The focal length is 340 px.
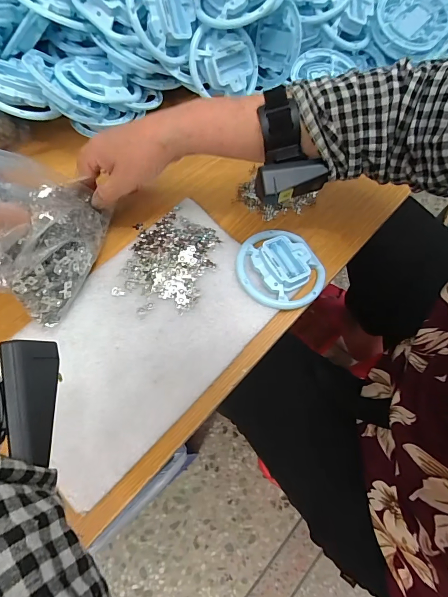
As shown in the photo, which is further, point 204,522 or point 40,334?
point 204,522

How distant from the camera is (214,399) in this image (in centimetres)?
35.3

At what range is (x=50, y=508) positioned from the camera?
0.452 ft

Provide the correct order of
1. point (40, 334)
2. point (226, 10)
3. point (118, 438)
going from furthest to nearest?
1. point (226, 10)
2. point (40, 334)
3. point (118, 438)

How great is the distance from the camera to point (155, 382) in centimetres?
34.9

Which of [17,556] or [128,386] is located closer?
[17,556]

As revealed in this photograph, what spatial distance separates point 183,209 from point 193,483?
85.5 centimetres

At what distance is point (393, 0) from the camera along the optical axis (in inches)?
19.17

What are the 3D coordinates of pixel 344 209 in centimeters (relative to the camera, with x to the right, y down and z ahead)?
(16.0, -11.9, 45.8)

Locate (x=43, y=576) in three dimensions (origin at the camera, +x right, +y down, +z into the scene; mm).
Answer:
(-62, 95, 118)

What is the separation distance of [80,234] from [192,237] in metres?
0.13

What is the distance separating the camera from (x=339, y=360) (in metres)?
1.17

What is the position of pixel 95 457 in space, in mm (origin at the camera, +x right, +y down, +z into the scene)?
(-120, 148, 322)

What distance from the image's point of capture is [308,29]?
18.52 inches

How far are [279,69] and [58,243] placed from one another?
39.9cm

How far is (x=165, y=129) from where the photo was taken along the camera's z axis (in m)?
0.33

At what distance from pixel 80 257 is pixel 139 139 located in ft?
0.44

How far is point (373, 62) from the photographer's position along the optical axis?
1.678 ft

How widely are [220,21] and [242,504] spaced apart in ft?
3.56

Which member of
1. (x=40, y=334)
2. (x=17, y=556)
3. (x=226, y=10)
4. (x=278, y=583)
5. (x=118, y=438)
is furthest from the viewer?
(x=278, y=583)

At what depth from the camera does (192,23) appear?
43.0 centimetres

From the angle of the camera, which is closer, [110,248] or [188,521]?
[110,248]

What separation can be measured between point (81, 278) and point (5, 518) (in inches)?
11.17
